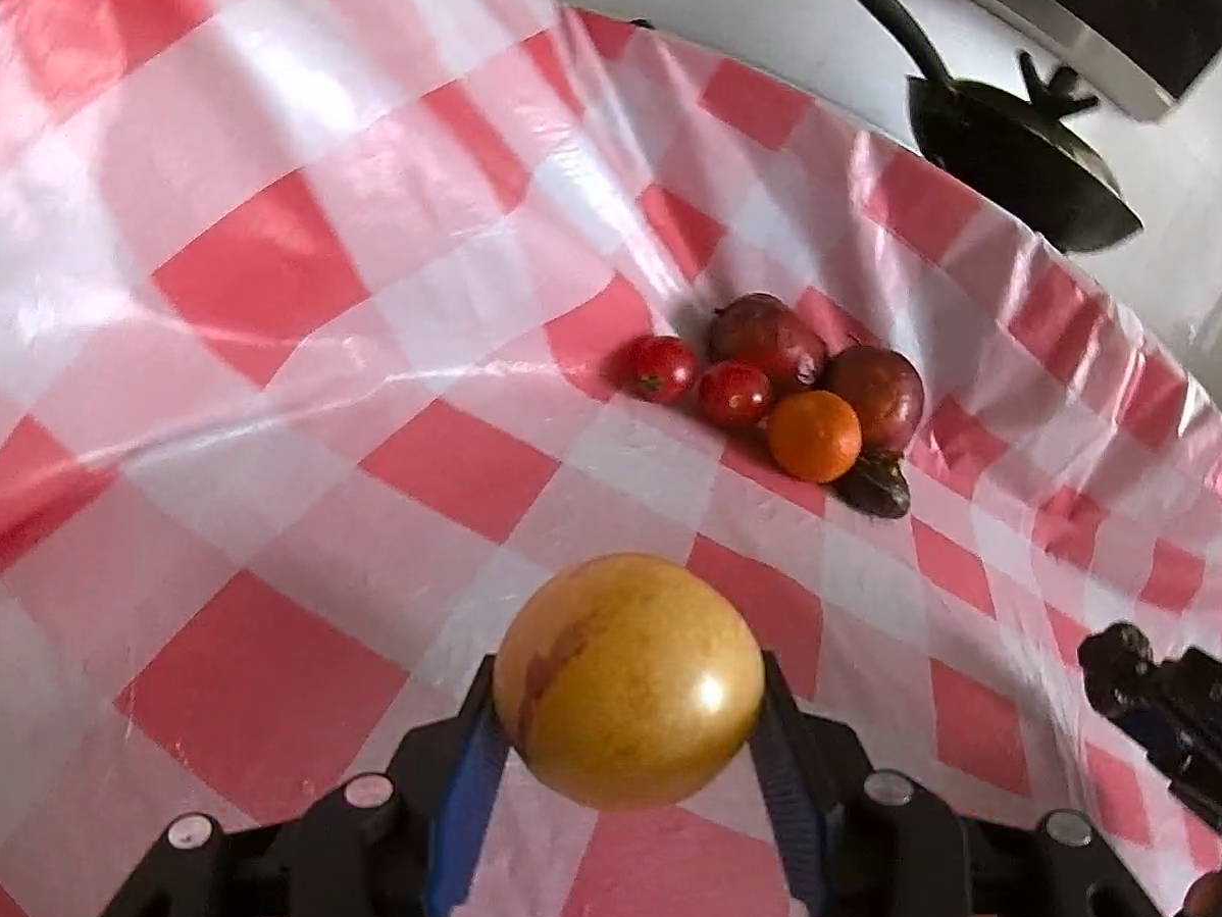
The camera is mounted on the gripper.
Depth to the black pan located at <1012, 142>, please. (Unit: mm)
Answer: Estimated at 422 mm.
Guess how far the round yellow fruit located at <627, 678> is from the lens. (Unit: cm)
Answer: I'd estimate 9.2 cm.
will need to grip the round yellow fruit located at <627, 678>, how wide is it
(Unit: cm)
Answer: About 4.5 cm.
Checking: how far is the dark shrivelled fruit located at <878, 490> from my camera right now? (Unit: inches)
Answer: Somewhere near 11.8 in.
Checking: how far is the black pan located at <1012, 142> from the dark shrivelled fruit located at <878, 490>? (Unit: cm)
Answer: 41.7 cm
